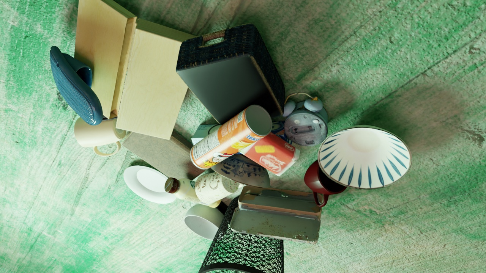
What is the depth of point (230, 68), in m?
0.610
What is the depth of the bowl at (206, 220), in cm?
106.1
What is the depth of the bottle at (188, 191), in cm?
94.3
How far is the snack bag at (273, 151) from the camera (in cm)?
73.4
